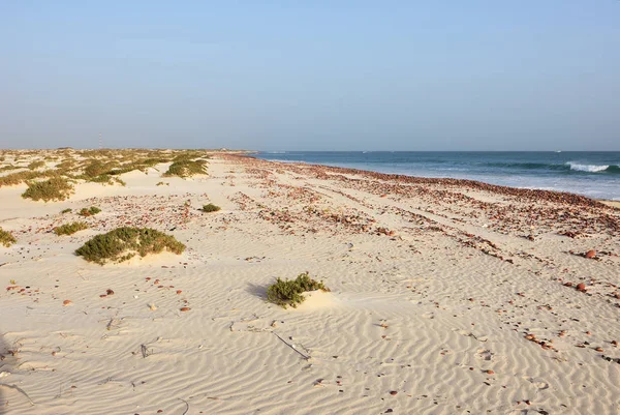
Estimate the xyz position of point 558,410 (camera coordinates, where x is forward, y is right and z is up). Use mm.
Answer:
(4605, 2750, -2241)

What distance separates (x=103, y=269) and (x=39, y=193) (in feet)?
45.6

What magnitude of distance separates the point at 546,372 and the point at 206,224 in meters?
12.1

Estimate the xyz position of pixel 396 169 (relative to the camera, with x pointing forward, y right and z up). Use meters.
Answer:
(62.78, 13.01, 5.77)

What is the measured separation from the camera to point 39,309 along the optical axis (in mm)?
7070

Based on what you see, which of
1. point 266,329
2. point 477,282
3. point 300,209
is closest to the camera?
point 266,329

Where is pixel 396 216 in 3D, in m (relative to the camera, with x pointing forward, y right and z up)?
(17.55, 3.64, -0.39)

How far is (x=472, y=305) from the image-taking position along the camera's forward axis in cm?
771

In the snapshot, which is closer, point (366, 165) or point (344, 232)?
point (344, 232)

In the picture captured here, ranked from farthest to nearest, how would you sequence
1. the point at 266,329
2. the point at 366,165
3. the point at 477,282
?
the point at 366,165, the point at 477,282, the point at 266,329

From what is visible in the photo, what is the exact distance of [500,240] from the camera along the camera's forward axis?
1340cm

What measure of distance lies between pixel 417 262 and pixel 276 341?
18.5ft

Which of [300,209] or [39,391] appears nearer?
[39,391]

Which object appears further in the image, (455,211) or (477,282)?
(455,211)

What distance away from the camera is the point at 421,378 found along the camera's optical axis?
516cm

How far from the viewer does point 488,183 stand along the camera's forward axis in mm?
35688

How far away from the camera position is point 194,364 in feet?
17.6

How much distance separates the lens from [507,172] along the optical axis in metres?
53.5

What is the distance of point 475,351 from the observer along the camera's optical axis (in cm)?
588

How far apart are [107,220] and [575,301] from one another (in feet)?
49.0

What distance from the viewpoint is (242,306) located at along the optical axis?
24.3 ft

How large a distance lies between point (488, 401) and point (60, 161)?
50.5 meters

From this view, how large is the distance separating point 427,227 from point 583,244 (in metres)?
4.82
